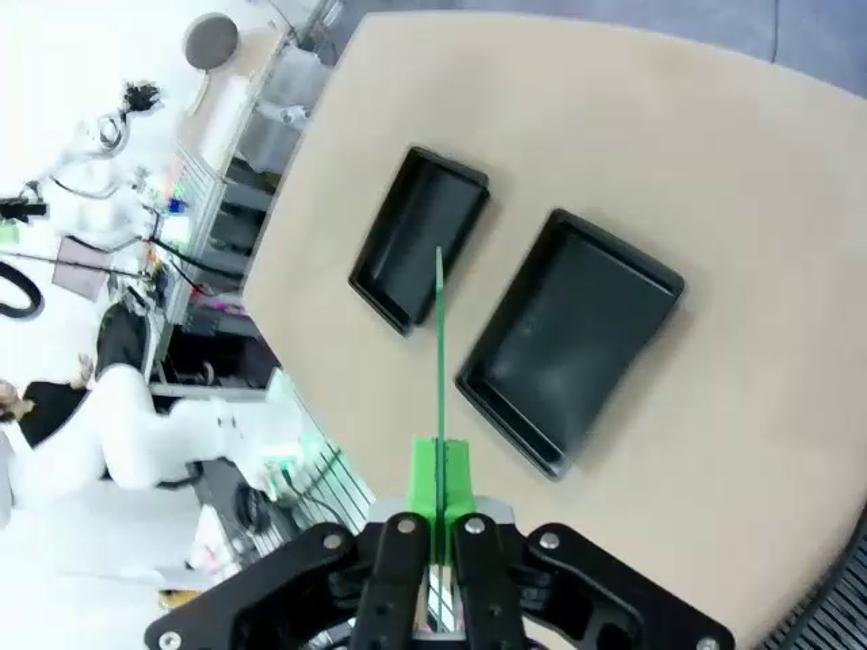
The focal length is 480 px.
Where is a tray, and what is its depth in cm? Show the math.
Position in the image: (588, 298)
Edge pixels: (503, 433), (623, 243)
Size in pixels = √((623 − 503)² + (433 − 243)²) = 225 px
Real size ≈ 18.9 cm
Distance from the camera = focal length × real size ÷ size in pixels = 480 × 18.9 ÷ 225 = 40.3 cm
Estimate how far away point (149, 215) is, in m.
1.595
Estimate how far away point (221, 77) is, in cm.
177.9
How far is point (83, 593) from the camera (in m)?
1.873
